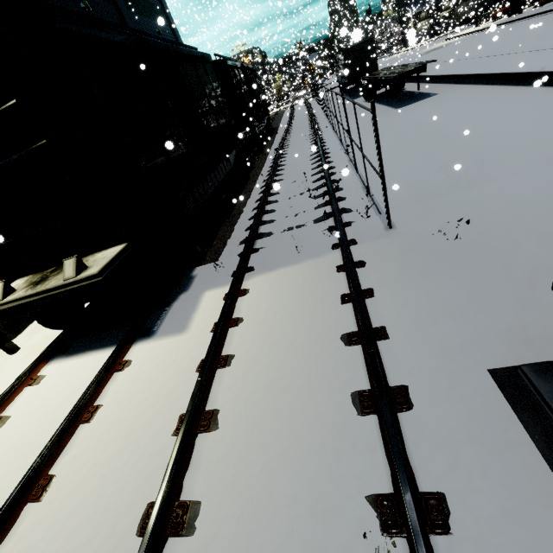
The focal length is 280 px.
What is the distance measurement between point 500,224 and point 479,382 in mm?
2775

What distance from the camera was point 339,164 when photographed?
9469 millimetres

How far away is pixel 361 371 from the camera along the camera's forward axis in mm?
2977

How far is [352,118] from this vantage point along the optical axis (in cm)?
1675

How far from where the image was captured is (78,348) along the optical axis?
18.1 feet

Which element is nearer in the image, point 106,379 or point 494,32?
point 106,379

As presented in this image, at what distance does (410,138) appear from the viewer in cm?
976

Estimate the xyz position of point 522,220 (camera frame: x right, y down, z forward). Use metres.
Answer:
(3.54, -0.80, 3.98)

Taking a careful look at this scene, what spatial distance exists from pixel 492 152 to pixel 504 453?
25.7 ft

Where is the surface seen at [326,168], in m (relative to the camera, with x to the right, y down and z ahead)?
(1.49, -3.24, 8.27)

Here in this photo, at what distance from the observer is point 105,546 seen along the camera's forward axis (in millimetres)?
2473

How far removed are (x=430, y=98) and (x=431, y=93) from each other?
1.50 metres

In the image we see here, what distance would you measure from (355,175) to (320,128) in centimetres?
1045

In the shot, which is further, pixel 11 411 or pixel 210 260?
pixel 210 260

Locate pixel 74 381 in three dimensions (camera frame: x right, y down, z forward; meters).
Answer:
(-3.41, 1.77, 4.67)

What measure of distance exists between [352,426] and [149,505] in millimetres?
2038

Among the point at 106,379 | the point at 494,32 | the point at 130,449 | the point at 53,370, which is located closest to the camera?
the point at 130,449

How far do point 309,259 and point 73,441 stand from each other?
436 cm

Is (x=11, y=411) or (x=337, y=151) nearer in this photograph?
(x=11, y=411)

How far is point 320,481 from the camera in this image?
7.54ft

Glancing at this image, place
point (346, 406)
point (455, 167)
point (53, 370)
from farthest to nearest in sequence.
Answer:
1. point (53, 370)
2. point (455, 167)
3. point (346, 406)

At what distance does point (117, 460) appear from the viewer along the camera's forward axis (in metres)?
3.15

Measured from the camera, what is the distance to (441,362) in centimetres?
274
